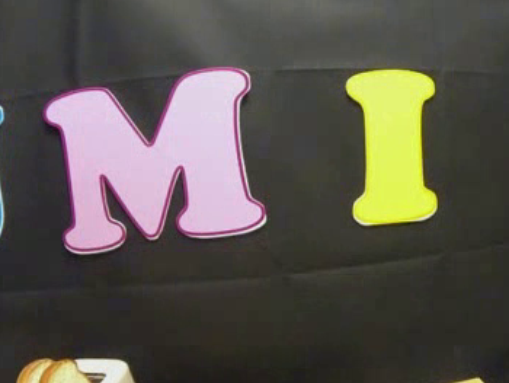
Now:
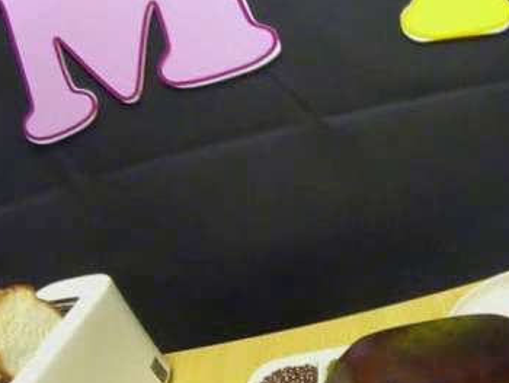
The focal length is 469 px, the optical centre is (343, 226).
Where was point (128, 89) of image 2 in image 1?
[151, 230]
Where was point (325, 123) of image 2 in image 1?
[288, 275]
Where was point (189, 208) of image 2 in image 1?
[181, 322]
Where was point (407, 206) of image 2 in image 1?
[338, 339]
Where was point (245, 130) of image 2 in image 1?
[231, 273]
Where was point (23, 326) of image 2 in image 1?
out of view
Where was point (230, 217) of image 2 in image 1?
[209, 333]
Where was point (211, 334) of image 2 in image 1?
out of view
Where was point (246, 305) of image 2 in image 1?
out of view
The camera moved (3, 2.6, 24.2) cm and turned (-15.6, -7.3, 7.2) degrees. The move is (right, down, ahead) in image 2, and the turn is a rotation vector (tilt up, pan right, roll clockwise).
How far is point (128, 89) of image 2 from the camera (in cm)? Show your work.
Same point in image 1: (151, 230)
Lens distortion: too large to triangulate
Depth by eye ≈ 51.2 cm
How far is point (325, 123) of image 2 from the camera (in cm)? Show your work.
Same point in image 1: (288, 275)
Lens distortion: too large to triangulate
Depth by eye ≈ 56.8 cm
